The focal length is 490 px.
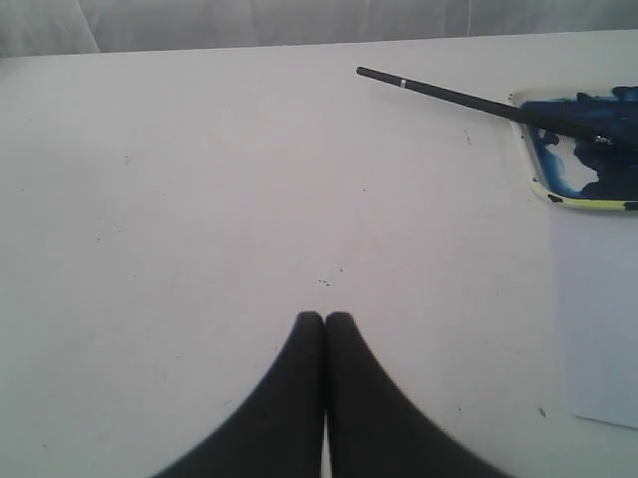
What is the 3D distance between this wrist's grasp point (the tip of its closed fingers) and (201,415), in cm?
17.9

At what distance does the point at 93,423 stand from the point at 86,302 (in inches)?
3.82

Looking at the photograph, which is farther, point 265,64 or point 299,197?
point 265,64

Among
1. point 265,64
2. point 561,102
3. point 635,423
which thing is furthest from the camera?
point 265,64

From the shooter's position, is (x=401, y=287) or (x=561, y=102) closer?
(x=401, y=287)

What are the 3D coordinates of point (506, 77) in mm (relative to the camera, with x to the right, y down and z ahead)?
(215, -158, 563)

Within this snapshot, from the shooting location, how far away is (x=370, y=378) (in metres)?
0.085

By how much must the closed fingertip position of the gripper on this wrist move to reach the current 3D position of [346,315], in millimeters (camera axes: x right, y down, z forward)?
(16, 31, 193)

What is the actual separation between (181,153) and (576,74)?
0.438m

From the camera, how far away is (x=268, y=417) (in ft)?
0.241

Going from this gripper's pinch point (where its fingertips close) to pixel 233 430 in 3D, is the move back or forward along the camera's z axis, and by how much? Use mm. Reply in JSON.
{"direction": "back", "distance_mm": 49}

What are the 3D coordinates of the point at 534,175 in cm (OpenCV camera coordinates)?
(17.3, -3.2, 39.6)

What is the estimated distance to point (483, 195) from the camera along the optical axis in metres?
0.400

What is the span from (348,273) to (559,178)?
0.655 ft

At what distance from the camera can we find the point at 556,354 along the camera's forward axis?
281mm

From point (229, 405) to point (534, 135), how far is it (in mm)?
354

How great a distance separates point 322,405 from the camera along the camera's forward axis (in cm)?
9.4

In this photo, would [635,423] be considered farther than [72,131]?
No

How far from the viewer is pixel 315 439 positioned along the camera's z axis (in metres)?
0.069

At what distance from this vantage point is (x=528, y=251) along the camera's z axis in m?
0.346

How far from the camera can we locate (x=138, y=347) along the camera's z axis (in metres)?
0.308

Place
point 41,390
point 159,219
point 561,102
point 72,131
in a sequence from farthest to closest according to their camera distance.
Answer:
1. point 72,131
2. point 561,102
3. point 159,219
4. point 41,390

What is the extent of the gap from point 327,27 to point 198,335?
22.68 inches

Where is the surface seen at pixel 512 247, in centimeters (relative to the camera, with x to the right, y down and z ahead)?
(13.8, 2.2, 35.0)

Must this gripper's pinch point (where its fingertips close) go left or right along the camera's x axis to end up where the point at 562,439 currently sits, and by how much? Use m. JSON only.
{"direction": "right", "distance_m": 0.118}

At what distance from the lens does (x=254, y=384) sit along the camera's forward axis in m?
0.280

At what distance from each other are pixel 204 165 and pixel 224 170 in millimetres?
24
